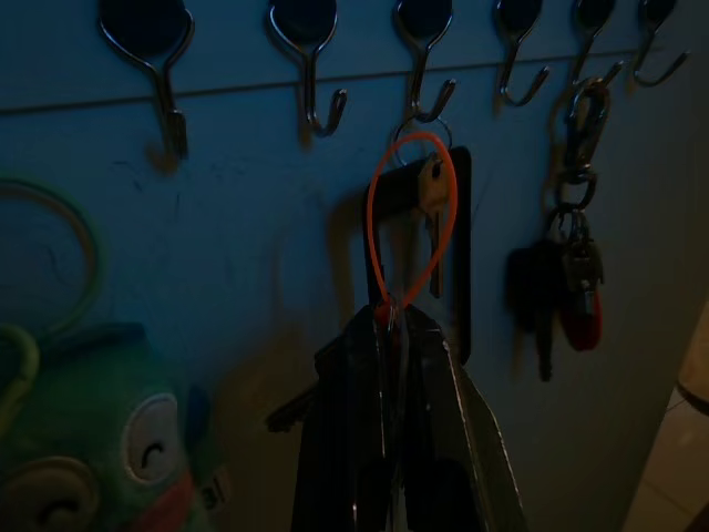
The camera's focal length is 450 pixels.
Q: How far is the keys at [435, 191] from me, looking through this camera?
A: 0.157 metres
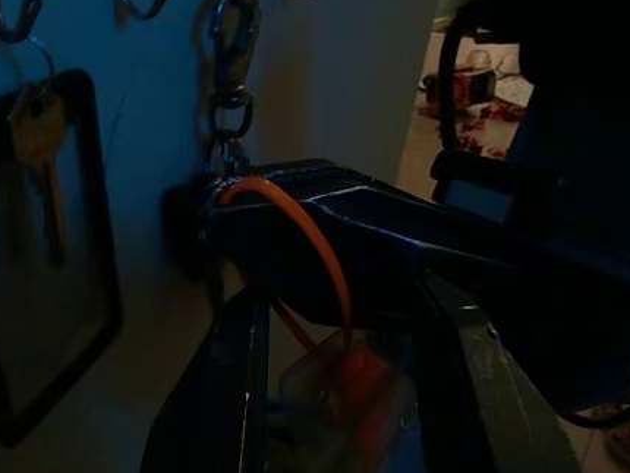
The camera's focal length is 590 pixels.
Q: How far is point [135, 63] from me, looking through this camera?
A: 0.188 metres
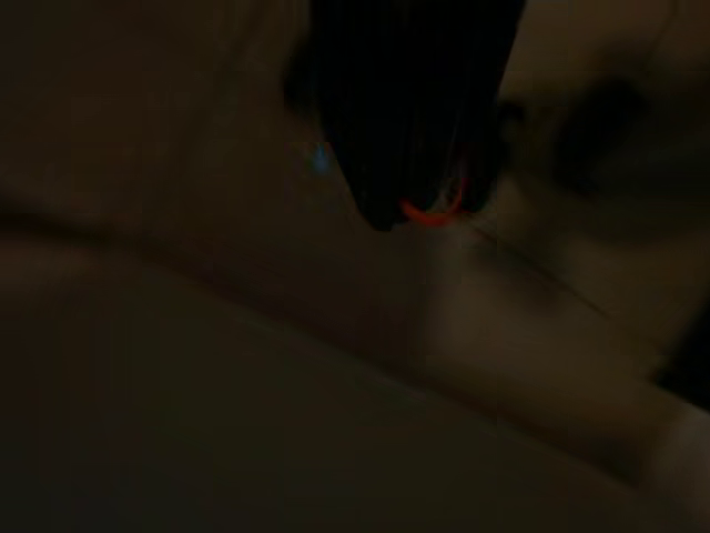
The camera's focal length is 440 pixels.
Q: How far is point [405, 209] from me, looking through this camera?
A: 0.088 metres
